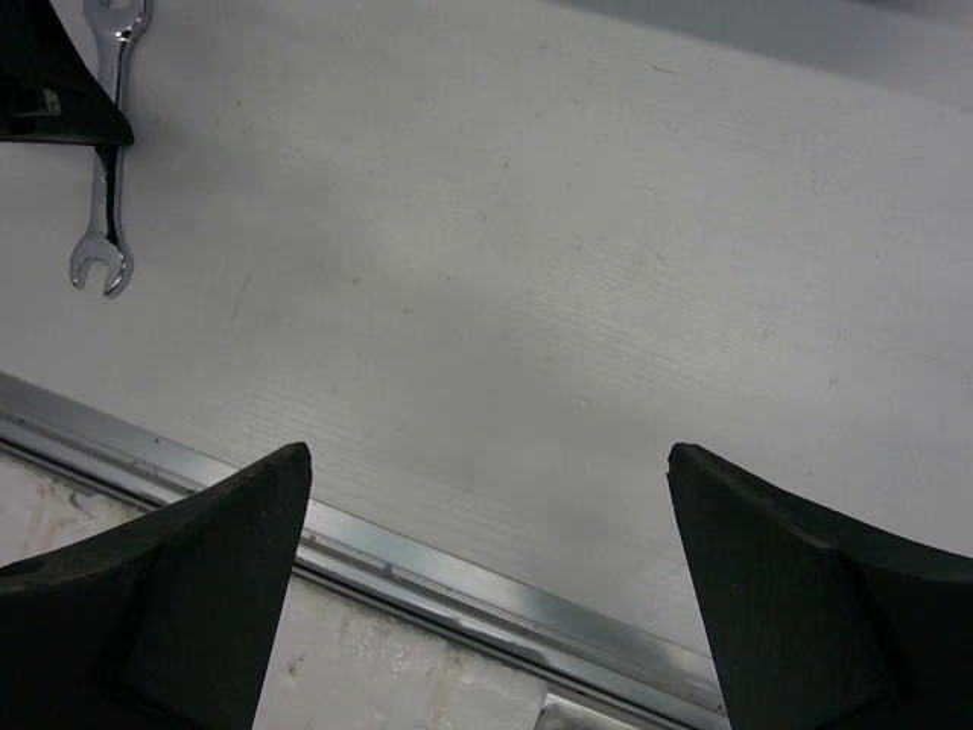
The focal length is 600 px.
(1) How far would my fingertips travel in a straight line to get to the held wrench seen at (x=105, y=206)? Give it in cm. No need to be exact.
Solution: 30
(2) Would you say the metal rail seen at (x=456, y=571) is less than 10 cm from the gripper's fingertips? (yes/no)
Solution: no
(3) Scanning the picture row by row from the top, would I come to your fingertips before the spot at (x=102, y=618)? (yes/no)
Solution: yes
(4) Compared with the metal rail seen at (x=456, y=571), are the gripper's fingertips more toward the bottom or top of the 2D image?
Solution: top
